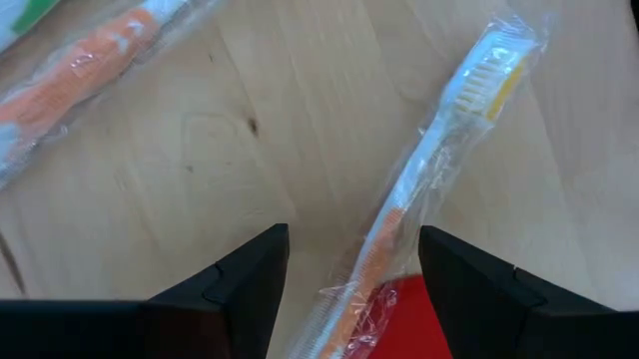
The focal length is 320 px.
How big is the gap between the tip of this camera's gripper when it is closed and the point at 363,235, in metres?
0.005

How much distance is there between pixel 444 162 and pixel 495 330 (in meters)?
0.059

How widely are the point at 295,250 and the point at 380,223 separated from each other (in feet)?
0.101

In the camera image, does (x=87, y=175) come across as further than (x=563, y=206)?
No

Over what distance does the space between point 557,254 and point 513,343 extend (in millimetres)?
80

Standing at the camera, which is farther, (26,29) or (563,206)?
(563,206)

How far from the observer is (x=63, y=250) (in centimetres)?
10.1

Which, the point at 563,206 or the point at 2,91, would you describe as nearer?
the point at 2,91

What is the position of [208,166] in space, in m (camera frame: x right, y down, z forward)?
(-0.036, -0.005, 0.103)

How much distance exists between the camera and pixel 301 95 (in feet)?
0.340

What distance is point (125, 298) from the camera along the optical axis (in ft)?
0.342

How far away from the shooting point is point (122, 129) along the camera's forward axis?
98 mm

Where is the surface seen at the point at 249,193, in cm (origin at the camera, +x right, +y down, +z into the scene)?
(-2.4, 0.4, 10.5)

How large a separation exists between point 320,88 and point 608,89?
0.345ft

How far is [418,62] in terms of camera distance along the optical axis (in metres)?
0.107

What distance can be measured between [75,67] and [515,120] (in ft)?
0.459

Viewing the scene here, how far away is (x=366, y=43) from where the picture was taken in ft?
0.343

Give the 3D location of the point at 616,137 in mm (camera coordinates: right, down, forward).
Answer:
(109, -17, 119)

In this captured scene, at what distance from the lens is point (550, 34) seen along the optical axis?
0.111m

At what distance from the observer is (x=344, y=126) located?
10.6cm

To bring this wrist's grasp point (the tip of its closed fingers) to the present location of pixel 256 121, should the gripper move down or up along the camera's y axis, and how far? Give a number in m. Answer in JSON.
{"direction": "up", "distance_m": 0.039}

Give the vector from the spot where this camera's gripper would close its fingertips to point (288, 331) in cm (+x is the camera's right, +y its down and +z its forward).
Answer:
(-2.2, 3.3, 0.2)

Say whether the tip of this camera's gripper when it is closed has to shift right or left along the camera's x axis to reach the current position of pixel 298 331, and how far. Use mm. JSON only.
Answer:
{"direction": "left", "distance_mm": 19}

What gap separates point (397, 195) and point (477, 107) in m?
0.041

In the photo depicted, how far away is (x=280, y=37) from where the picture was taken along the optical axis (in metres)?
0.101
